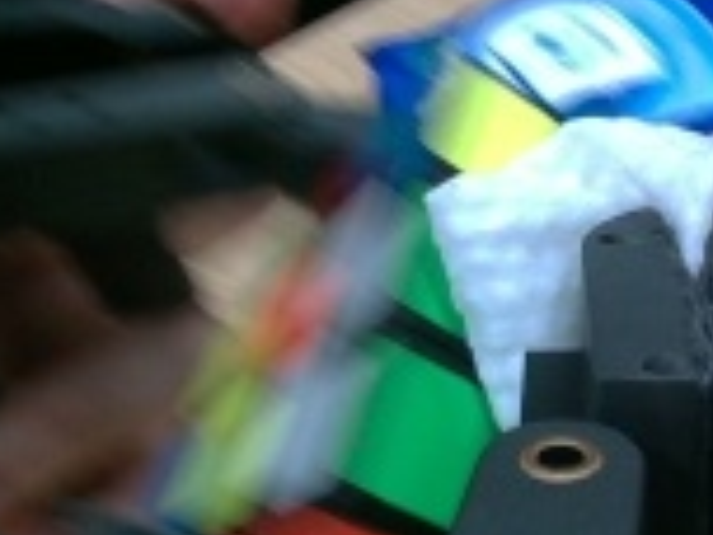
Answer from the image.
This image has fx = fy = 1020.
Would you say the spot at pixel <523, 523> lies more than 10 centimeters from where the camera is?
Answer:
no
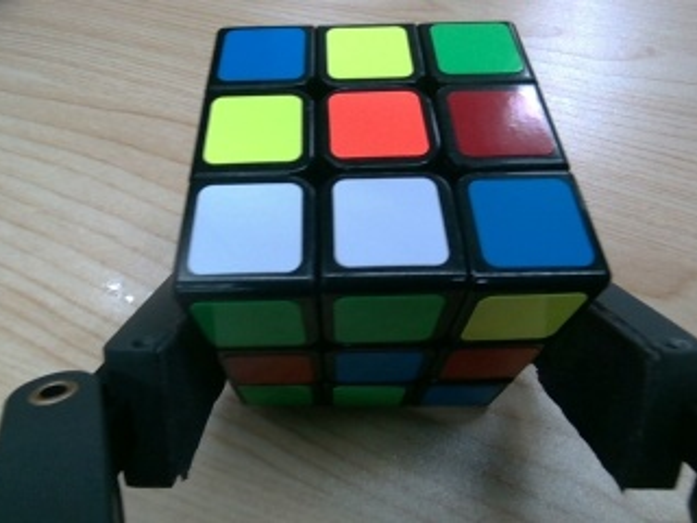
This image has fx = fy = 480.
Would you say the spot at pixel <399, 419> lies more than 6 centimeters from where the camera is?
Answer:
yes
